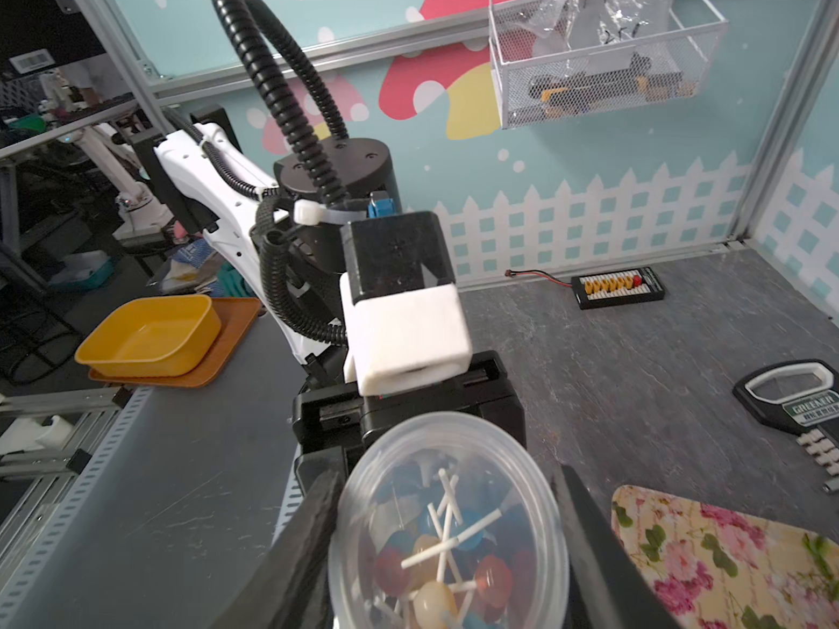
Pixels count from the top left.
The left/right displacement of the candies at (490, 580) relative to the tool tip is 13 mm to the right.
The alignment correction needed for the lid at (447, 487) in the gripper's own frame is 3 mm to the right and 6 mm up.
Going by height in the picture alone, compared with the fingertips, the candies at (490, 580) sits lower.
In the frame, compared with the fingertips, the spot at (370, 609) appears lower.
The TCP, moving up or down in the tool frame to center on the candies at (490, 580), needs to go 5 mm down.
